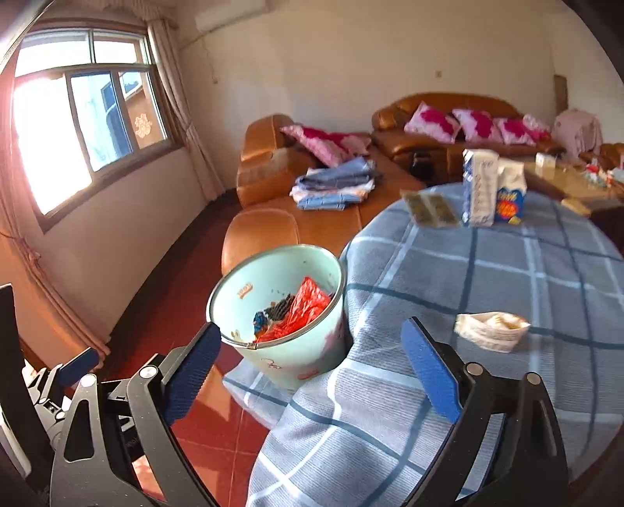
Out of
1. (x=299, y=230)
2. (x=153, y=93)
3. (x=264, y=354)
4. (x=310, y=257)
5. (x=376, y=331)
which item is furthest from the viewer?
(x=153, y=93)

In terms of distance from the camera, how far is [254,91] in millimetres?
2168

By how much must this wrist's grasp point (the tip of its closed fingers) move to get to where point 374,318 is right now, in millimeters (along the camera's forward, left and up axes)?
(121, -71, -32)

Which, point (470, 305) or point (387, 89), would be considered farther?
point (387, 89)

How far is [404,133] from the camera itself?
1844 mm

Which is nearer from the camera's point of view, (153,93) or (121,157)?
(121,157)

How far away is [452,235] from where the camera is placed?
0.35 metres

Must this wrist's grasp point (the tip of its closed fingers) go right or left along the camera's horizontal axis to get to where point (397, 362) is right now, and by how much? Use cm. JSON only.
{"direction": "right", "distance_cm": 8.3}

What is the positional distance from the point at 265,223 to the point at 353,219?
392 millimetres

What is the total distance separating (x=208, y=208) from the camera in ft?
8.22

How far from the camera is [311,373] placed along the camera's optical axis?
0.35 meters

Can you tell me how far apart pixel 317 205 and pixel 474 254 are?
0.79m

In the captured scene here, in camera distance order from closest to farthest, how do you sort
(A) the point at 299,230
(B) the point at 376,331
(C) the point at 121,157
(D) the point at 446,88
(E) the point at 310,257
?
(B) the point at 376,331 < (E) the point at 310,257 < (A) the point at 299,230 < (C) the point at 121,157 < (D) the point at 446,88

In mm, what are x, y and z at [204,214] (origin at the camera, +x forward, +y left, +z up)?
(2411, 1120, 446)

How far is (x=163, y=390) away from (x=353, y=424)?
23.1 centimetres

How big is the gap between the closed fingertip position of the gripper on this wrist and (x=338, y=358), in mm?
281

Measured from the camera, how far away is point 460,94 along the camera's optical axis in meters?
1.82

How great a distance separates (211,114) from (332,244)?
2.42 metres

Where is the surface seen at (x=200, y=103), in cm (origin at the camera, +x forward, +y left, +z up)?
(219.3, 126.5, 177.4)

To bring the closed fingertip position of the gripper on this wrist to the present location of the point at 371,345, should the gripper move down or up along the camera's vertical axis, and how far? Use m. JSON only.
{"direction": "down", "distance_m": 0.053}

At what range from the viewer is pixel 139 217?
1515 mm

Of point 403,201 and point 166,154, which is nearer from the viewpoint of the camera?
point 403,201

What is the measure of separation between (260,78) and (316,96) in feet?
2.15

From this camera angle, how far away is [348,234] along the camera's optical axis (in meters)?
0.93

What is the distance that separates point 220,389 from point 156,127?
8.166ft

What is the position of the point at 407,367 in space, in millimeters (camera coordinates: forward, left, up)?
(194, -92, -104)

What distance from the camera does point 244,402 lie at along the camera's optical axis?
434mm
